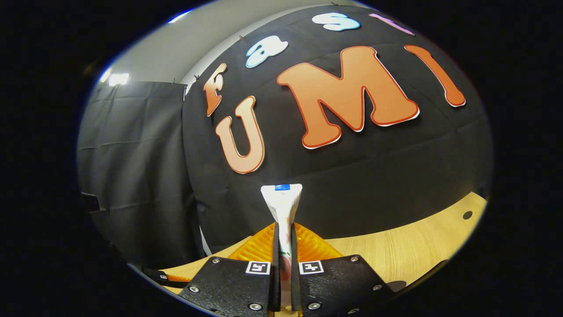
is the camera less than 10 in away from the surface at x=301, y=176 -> nope
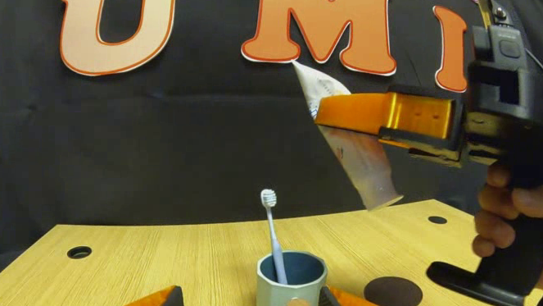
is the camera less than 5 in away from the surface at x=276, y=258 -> nope
